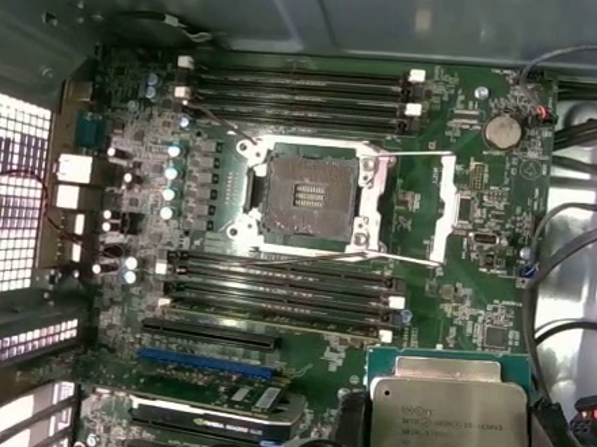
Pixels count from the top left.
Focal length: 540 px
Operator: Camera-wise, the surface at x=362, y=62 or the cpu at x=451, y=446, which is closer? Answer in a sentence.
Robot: The surface at x=362, y=62 and the cpu at x=451, y=446 differ in depth, and the closer of them is the cpu at x=451, y=446.
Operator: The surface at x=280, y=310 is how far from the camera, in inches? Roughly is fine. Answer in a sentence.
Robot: Along the camera's viewing axis, the surface at x=280, y=310 is 12 inches out.
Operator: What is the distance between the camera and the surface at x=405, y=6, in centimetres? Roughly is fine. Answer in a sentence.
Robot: The surface at x=405, y=6 is at a depth of 23 centimetres.
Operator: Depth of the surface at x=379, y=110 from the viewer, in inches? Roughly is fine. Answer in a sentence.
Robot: The distance from the camera to the surface at x=379, y=110 is 12 inches.
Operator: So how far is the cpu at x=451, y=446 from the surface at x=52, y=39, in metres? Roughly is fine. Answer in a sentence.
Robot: Between the cpu at x=451, y=446 and the surface at x=52, y=39, the distance is 0.25 metres.
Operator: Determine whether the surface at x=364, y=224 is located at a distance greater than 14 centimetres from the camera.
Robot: yes
